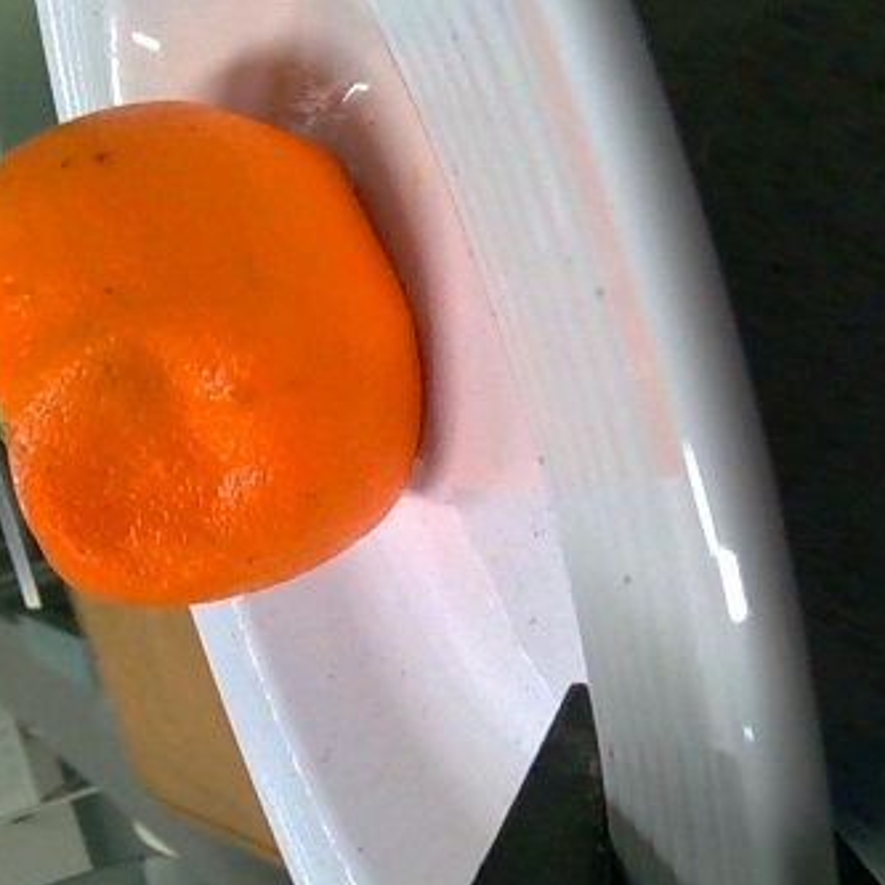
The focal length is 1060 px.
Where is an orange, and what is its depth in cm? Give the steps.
Pixel: (190, 317)
Endpoints: (129, 108), (265, 586)
Span in pixels = sqrt((265 - 129)**2 + (586 - 108)**2) = 497 px
Real span ~ 6.3 cm
Depth = focal length * real span / span in pixels = 1060 * 6.3 / 497 = 13.4 cm
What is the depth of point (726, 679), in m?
0.059
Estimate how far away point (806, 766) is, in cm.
5.9
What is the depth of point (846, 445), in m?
0.149
